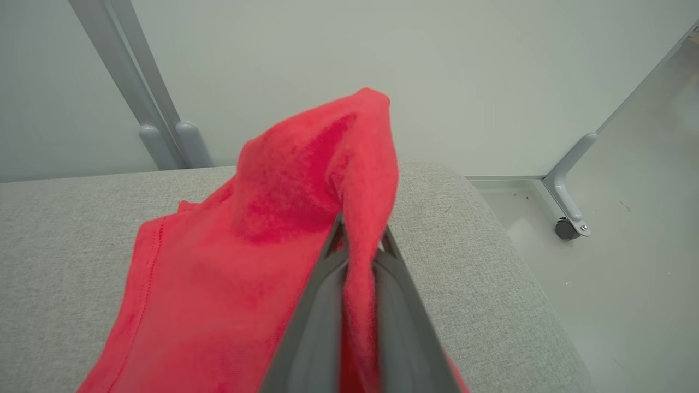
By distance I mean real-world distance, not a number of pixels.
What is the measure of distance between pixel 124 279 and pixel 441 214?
0.29m

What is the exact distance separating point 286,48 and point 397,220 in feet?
1.20

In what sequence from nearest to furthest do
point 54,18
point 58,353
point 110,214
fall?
point 58,353, point 110,214, point 54,18

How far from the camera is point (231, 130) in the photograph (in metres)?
0.55

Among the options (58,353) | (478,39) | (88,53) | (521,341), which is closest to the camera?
(58,353)

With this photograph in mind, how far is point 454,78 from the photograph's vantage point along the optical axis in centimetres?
58.2

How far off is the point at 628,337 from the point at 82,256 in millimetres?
927

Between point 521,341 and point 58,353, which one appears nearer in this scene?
point 58,353

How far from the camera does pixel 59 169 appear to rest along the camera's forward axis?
521 millimetres

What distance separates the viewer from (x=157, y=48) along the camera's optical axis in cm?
40.9

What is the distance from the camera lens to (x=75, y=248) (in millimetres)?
212

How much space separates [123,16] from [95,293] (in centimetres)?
39.6

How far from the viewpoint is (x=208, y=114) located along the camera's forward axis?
515 mm

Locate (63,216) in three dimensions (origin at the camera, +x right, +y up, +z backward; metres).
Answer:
(-0.257, -0.020, -0.232)

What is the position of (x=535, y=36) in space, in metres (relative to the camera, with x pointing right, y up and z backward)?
(0.385, 0.327, -0.540)

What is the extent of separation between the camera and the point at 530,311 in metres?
0.23

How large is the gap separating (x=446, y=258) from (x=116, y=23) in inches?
21.25

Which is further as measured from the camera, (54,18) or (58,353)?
(54,18)

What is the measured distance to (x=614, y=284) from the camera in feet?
2.08

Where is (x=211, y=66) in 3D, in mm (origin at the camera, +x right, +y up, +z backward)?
(-232, 217, -449)

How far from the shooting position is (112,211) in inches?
9.50

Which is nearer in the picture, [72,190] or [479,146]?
[72,190]

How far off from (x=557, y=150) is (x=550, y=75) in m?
0.23
